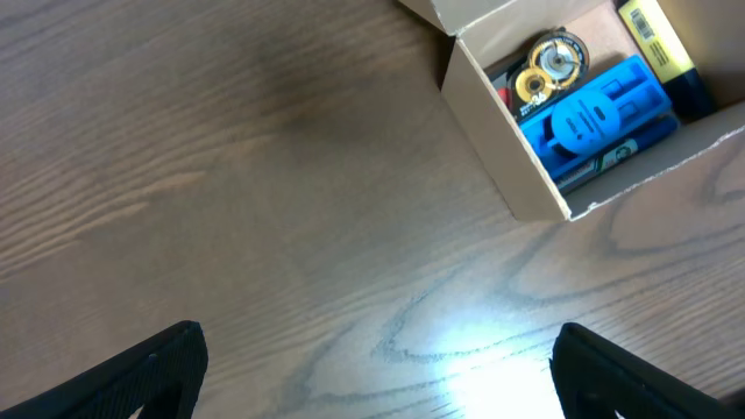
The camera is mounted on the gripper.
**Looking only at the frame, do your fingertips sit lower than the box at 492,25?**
Yes.

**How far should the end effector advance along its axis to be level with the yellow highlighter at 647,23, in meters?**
0.273 meters.

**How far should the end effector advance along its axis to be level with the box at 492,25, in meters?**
0.207 meters.

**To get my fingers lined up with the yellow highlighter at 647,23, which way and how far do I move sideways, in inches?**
8.8 inches right.

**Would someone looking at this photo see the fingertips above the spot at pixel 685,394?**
Yes.

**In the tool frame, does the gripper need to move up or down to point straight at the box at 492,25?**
Up.

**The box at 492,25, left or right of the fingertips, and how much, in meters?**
0.078 meters right.

